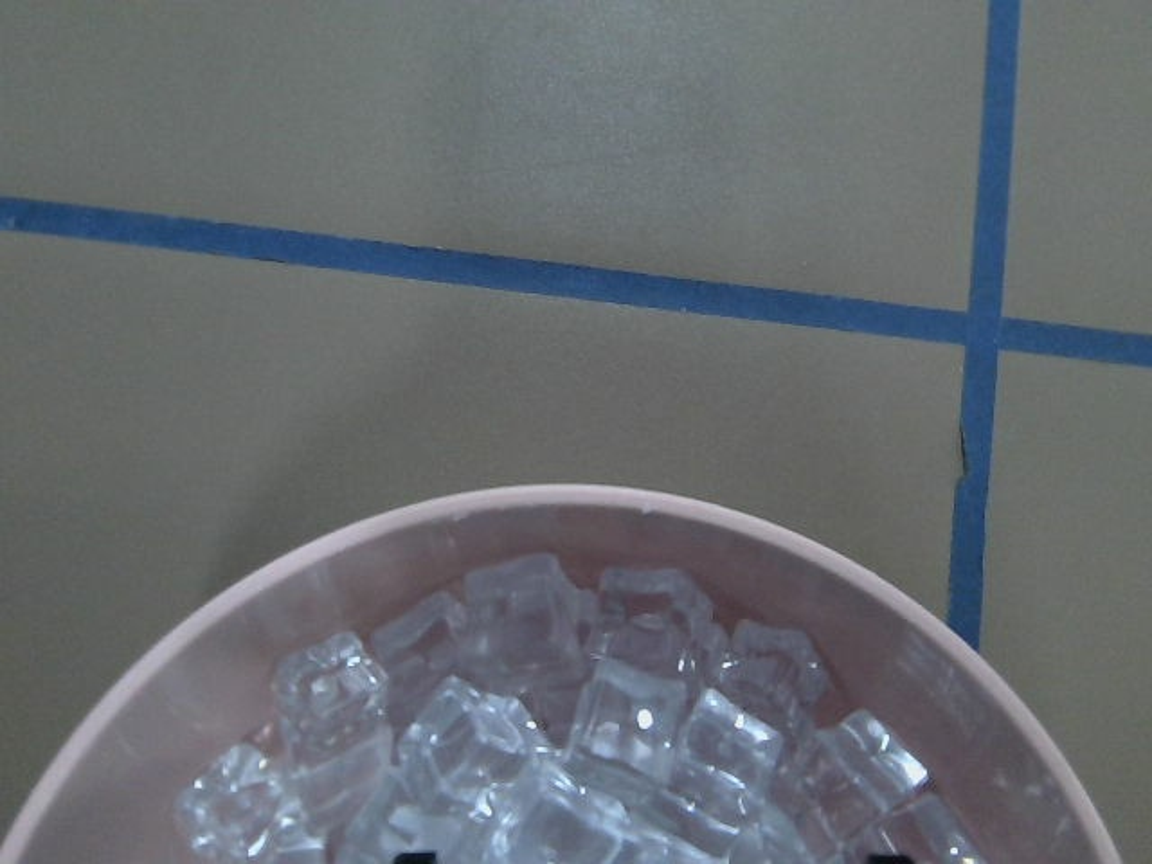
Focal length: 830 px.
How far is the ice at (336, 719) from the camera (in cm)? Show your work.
Actual span ≈ 3.8 cm
Edges: (318, 644), (357, 806)
Span in pixels = √((357 − 318)² + (806 − 644)²) = 167 px
Depth = focal length × actual span / span in pixels = 830 × 3.8 / 167 = 18.9 cm
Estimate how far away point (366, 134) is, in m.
0.25
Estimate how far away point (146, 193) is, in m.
0.25
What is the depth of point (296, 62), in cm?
25.2
